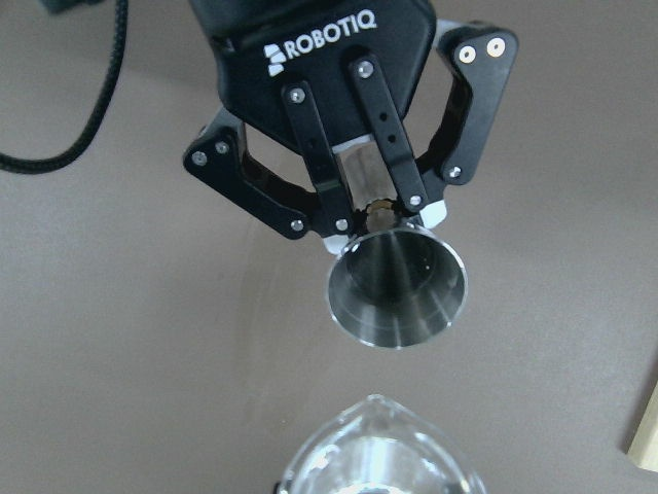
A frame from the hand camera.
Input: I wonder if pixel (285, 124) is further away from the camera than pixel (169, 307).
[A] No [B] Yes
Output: A
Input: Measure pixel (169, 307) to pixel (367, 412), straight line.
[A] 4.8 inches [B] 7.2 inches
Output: B
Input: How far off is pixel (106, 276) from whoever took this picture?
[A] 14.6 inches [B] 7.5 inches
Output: A
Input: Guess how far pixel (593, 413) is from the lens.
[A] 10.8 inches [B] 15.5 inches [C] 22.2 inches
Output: B
